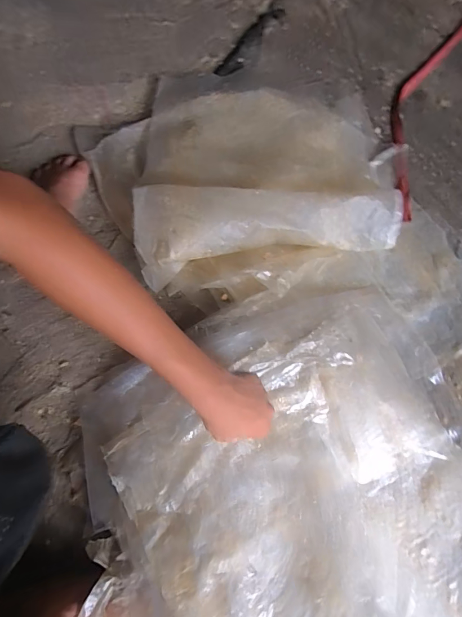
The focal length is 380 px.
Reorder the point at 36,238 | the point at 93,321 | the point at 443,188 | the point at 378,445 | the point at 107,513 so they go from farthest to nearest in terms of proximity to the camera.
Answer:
the point at 443,188, the point at 378,445, the point at 107,513, the point at 93,321, the point at 36,238

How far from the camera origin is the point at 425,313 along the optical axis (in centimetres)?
56.9

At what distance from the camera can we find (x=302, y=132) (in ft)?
2.228

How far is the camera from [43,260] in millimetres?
282

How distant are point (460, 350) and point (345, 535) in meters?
0.316

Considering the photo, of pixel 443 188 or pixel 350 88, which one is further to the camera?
pixel 350 88

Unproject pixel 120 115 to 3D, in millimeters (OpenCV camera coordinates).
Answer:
(-199, -342, 732)

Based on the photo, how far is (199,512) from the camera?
412mm

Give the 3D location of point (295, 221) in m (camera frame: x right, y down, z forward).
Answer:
(0.090, -0.118, 0.542)

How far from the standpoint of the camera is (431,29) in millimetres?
773

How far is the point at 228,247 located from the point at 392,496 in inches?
15.47

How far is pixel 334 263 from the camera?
0.569 meters

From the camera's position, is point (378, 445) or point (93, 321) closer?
point (93, 321)

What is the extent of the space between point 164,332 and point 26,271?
0.114 m

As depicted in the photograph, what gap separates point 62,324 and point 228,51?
0.610 metres

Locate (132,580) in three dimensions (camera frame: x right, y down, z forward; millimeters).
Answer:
(-105, 289, 381)

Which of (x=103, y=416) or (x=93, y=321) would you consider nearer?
(x=93, y=321)

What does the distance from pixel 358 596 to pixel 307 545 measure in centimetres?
7.2

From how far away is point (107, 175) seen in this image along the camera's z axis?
25.31 inches

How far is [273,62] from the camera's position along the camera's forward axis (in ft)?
2.459

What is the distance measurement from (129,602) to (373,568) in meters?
0.267

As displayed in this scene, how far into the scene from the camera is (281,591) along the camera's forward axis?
15.42 inches

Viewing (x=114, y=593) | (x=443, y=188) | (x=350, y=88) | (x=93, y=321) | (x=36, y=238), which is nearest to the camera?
(x=36, y=238)
